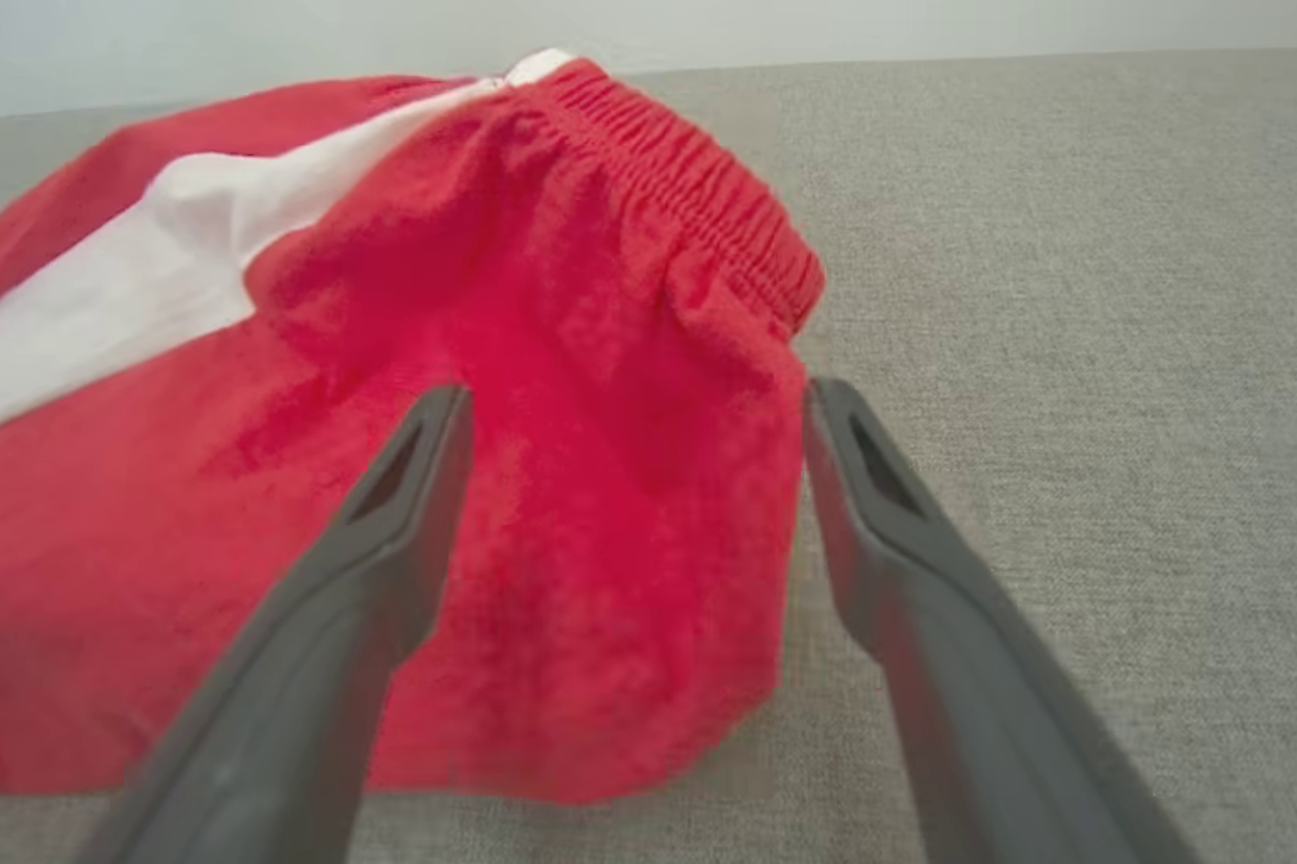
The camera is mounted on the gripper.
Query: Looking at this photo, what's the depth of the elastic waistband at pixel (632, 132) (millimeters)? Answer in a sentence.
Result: The distance between the lens and the elastic waistband at pixel (632, 132) is 150 mm.
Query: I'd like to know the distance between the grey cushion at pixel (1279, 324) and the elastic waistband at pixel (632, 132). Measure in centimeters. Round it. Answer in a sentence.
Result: A straight line from the grey cushion at pixel (1279, 324) to the elastic waistband at pixel (632, 132) would be 20 cm long.
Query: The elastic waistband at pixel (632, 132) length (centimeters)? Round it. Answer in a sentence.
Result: Measured along its longest side, the elastic waistband at pixel (632, 132) is about 7 cm.
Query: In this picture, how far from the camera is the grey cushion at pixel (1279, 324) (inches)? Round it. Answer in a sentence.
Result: The grey cushion at pixel (1279, 324) has a depth from the camera of 9 in.
